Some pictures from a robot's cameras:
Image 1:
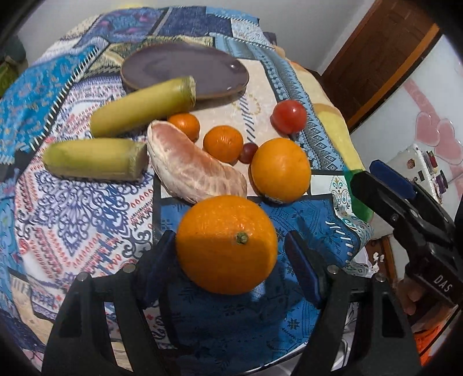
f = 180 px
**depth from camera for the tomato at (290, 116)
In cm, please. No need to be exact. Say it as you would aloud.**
Twenty-one centimetres.

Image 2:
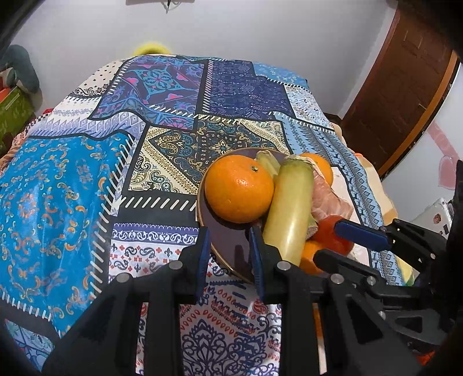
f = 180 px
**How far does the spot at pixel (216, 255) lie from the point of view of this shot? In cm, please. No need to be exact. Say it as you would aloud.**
Fourteen centimetres.

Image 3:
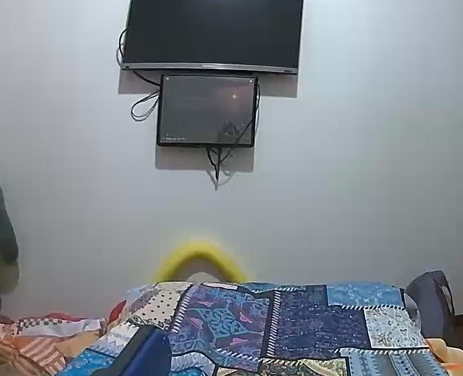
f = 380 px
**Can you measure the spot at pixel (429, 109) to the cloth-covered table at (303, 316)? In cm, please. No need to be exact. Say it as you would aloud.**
One hundred thirty-two centimetres.

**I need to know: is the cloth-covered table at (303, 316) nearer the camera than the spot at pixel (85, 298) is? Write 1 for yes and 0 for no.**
1

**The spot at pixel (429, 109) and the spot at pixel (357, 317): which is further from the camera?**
The spot at pixel (429, 109).

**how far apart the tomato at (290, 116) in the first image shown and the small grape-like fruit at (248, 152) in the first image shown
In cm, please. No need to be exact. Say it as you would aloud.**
Nine centimetres.

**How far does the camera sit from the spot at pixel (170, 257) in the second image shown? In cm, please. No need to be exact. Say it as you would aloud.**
Fourteen centimetres.

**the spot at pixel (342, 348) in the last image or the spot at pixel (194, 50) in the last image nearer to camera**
The spot at pixel (342, 348) in the last image.

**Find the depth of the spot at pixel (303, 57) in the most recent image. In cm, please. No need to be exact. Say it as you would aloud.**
One hundred fifty-six centimetres.

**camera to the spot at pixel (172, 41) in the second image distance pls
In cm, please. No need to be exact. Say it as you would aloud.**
Seventy-eight centimetres.

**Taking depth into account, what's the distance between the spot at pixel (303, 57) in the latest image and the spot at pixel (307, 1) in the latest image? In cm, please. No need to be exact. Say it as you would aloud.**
Twenty-seven centimetres.

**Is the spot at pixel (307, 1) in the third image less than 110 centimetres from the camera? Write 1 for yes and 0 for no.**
0

